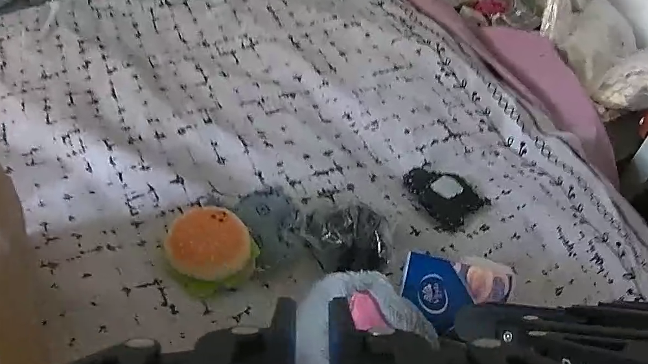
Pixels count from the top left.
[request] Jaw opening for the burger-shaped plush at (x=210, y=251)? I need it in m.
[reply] 0.052 m.
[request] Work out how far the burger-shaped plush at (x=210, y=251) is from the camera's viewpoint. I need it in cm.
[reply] 28.5 cm.
